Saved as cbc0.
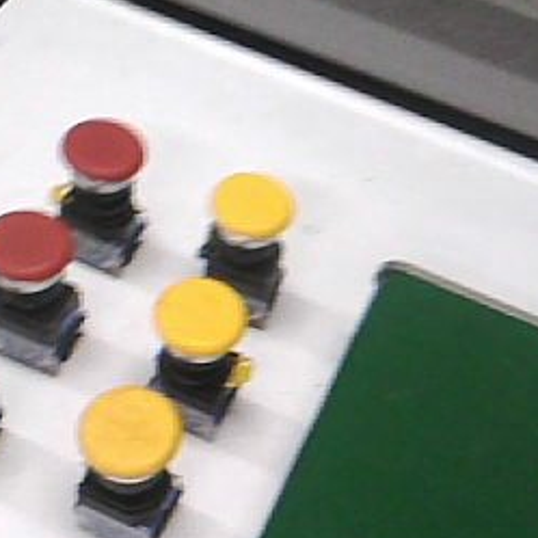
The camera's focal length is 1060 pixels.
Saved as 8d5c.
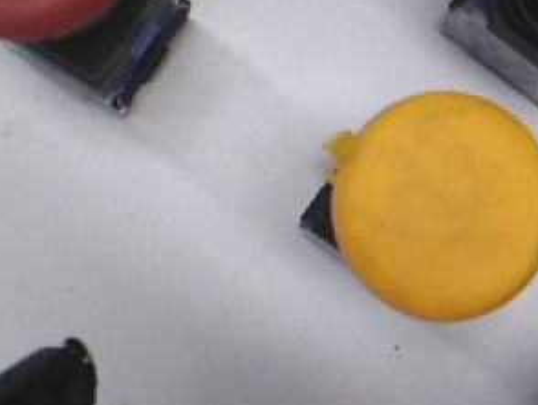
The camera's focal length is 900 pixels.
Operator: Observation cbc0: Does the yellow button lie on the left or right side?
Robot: left
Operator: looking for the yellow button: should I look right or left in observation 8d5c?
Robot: right
